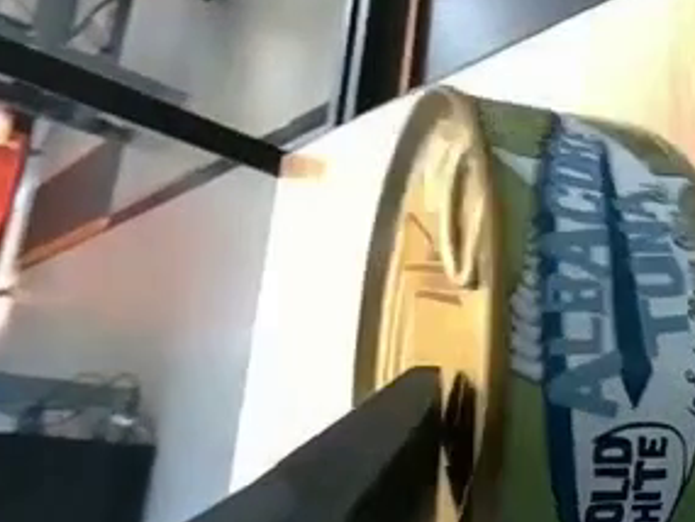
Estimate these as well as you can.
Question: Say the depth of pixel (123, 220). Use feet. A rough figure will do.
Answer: The picture puts pixel (123, 220) at a depth of 12 ft.

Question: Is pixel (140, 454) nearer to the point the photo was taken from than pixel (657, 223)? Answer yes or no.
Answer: No.

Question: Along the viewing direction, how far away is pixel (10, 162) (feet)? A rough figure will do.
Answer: Pixel (10, 162) sits 14 ft from the camera.

